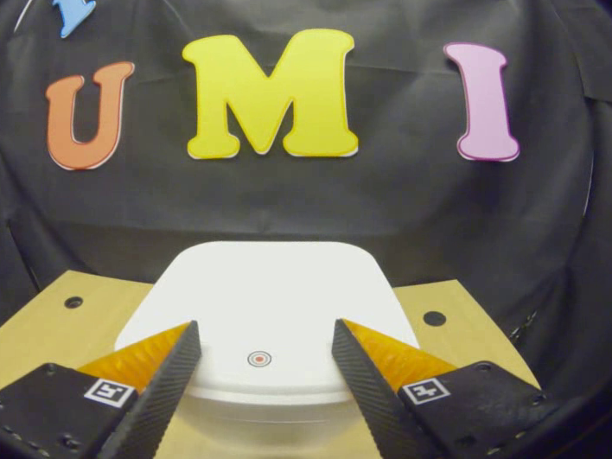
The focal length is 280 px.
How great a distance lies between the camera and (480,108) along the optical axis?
459 millimetres

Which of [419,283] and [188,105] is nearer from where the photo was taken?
[188,105]

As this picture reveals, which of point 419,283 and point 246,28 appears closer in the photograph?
point 246,28

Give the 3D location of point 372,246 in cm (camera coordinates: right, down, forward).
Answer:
(13.9, 4.0, 58.0)

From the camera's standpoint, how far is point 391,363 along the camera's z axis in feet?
0.34

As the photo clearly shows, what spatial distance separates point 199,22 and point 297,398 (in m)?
0.66

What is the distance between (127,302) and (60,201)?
35.8cm

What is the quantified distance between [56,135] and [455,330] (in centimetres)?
100.0

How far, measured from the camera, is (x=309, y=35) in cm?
41.9

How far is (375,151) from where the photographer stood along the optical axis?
0.51m

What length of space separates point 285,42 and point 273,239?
0.45 meters

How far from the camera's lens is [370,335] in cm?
13.2

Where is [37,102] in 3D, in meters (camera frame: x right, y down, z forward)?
(-0.673, -0.384, 0.403)

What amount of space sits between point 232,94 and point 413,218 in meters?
0.45

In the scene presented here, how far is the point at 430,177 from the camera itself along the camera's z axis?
524mm

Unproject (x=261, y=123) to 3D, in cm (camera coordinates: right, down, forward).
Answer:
(-7.6, -22.2, 48.4)

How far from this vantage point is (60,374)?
2.08 inches

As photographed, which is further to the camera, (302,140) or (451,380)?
(302,140)

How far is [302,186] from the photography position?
0.53 meters

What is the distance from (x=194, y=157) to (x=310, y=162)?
0.22m

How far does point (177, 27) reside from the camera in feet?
1.29
